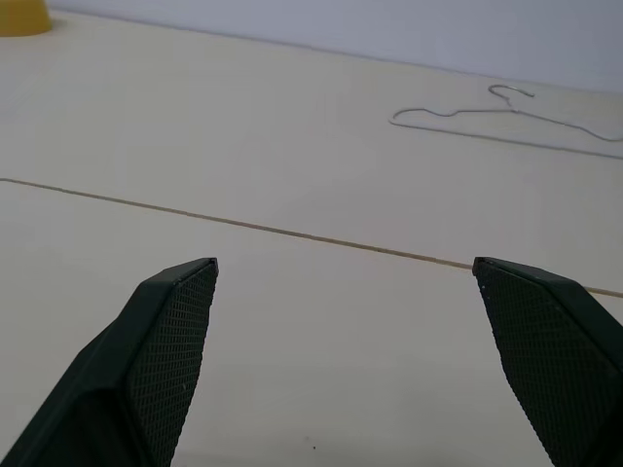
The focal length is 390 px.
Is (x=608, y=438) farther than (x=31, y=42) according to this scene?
No

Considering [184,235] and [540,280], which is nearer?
[540,280]

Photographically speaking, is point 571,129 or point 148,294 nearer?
point 148,294

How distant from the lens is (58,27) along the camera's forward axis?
1.723 feet

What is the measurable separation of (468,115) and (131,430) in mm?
451

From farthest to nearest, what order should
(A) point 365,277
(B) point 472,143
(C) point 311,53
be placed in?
(C) point 311,53, (B) point 472,143, (A) point 365,277

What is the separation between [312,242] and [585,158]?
31.1cm

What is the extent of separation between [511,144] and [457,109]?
3.36 inches

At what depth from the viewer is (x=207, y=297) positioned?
3.69 inches

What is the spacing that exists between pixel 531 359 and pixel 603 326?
0.056ft

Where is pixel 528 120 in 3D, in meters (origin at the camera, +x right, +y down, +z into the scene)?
(0.251, -0.125, 0.432)

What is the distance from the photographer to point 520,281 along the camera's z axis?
3.22 inches

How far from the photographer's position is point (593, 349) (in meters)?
0.062

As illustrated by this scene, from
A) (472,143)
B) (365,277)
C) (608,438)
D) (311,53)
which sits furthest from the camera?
(311,53)

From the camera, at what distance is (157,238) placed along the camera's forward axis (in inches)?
8.68

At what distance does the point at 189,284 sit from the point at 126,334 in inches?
0.74

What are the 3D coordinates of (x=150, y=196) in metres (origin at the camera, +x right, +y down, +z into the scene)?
(-0.102, -0.023, 0.251)

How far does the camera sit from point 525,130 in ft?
1.339

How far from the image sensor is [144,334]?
64 millimetres

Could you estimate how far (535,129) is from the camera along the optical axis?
0.411 m

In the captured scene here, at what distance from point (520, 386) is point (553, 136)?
0.410 meters

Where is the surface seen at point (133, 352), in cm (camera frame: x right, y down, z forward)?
(-2.7, 1.9, 6.1)

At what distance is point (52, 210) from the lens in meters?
0.232
